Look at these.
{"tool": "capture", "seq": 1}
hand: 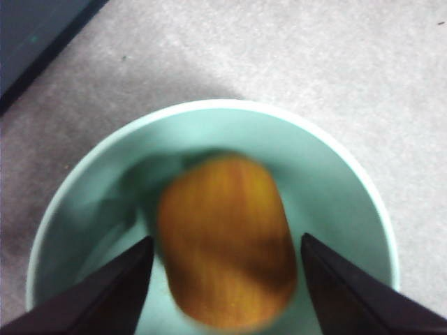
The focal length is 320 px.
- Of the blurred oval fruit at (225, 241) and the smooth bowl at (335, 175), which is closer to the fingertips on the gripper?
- The blurred oval fruit
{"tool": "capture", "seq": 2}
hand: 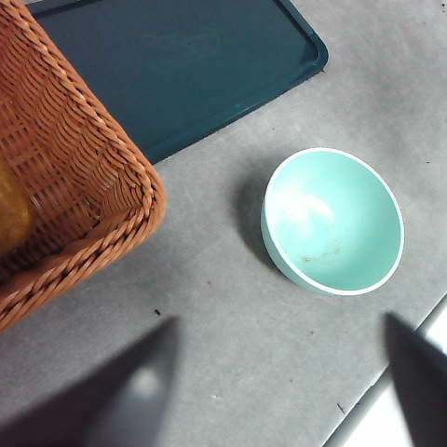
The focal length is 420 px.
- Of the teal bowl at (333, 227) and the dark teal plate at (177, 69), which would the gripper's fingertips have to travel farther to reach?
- The dark teal plate
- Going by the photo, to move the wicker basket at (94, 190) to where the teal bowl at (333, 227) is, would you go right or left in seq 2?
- Right
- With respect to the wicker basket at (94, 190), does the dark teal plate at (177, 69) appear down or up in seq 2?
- Up
